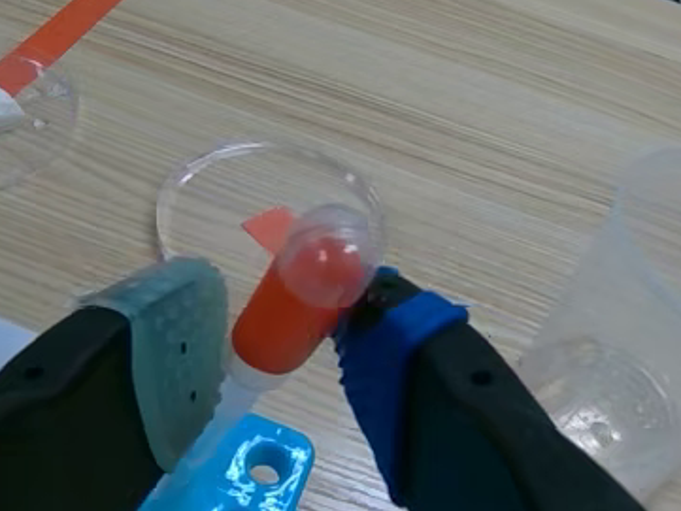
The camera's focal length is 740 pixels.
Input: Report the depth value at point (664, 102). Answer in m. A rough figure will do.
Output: 0.40 m, roughly.
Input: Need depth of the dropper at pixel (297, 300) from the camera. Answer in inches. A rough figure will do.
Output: It's roughly 4 in from the lens.
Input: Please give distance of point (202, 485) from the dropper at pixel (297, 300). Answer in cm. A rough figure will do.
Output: Approximately 7 cm.
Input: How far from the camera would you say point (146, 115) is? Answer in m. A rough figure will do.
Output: Point (146, 115) sits about 0.33 m away.
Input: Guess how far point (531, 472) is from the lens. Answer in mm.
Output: The camera is 70 mm from point (531, 472).
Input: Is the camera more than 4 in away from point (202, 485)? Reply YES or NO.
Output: YES
